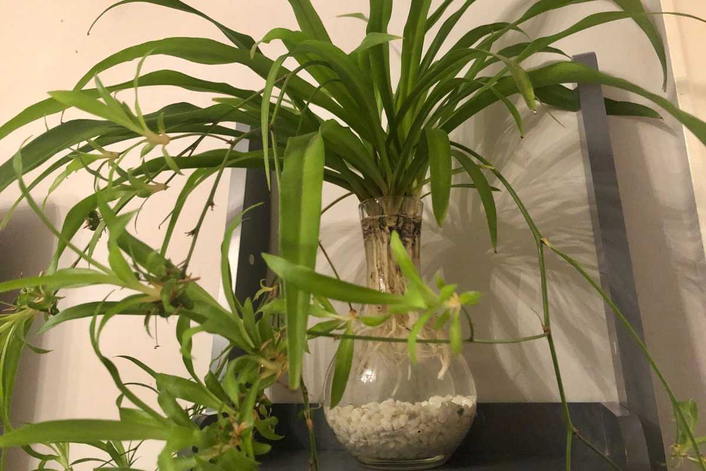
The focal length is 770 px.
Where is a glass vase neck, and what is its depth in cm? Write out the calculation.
Pixel: (381, 236)
Edges: (380, 308), (395, 196)
Size in the image = √((395 − 380)² + (308 − 196)²) = 113 px
Real size ≈ 10.1 cm
Distance from the camera = focal length × real size ÷ size in the image = 770 × 10.1 ÷ 113 = 68.8 cm
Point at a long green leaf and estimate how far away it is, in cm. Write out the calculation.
Pixel: (300, 234)
Edges: (293, 387), (306, 135)
Size in the image = √((306 − 293)² + (387 − 135)²) = 252 px
Real size ≈ 15.4 cm
Distance from the camera = focal length × real size ÷ size in the image = 770 × 15.4 ÷ 252 = 47.1 cm
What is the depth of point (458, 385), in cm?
64.7
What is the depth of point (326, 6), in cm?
95.7
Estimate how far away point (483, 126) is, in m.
0.85
